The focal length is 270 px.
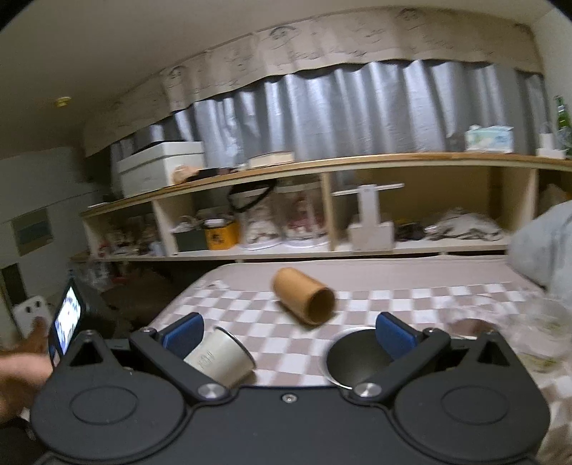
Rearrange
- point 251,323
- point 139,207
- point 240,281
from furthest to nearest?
point 139,207
point 240,281
point 251,323

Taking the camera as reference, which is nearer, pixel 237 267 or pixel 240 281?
pixel 240 281

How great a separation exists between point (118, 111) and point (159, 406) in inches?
70.09

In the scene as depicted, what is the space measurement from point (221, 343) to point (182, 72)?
4.298ft

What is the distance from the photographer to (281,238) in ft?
3.239

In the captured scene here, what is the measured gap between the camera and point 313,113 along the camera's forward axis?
0.988m

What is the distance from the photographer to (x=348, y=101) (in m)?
0.931

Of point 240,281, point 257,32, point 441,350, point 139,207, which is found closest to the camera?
point 441,350

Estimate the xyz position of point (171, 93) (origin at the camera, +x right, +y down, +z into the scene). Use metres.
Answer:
(-0.605, -0.779, 1.074)

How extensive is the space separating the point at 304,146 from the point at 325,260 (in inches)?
20.25

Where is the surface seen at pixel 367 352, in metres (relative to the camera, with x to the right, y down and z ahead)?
(0.080, 0.109, 0.258)

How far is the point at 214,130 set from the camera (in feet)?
3.656

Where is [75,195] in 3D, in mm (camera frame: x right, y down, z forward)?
(-1786, -434, 1637)

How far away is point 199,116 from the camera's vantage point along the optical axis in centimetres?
109.4

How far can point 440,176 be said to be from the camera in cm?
86.5

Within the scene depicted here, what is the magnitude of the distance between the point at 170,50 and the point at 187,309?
45.75 inches

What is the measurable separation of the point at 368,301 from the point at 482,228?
1.847ft

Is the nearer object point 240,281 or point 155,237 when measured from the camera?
point 240,281

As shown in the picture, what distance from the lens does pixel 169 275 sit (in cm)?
111.9

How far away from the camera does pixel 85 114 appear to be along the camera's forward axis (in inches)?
48.22

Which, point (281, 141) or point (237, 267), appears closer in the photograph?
point (237, 267)

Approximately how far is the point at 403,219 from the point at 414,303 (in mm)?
584

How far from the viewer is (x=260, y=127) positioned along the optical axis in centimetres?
108.8
